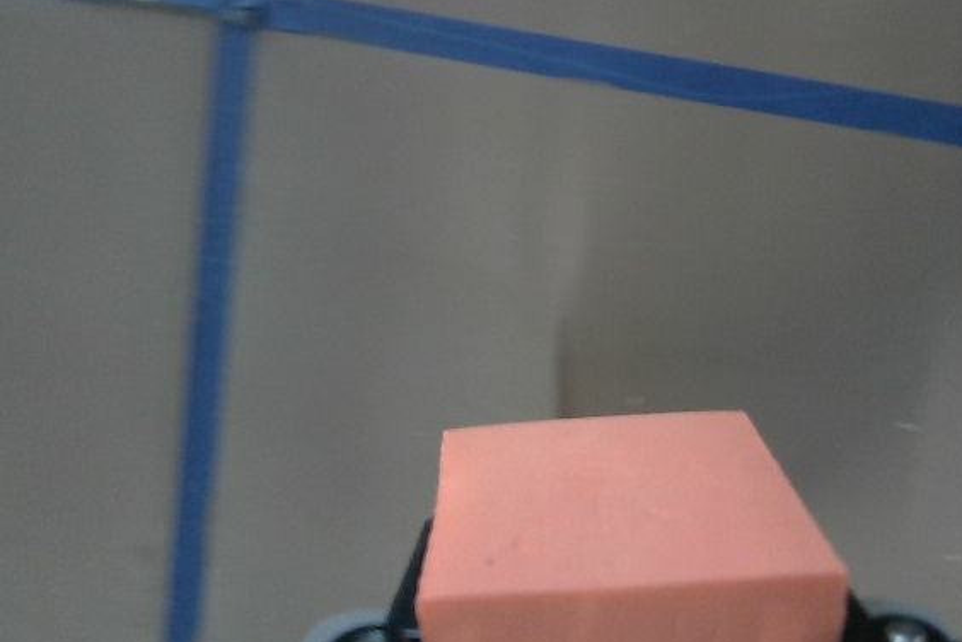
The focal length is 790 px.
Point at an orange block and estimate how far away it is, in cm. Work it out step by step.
Location: (635, 547)
Edge pixels: (428, 545), (829, 545)
Span in the image = 829 - 428 = 401 px
True span ~ 6.3 cm
Depth = focal length * true span / span in the image = 790 * 6.3 / 401 = 12.4 cm
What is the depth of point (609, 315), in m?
0.203
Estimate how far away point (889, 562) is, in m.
0.211
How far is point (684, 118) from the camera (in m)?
0.196
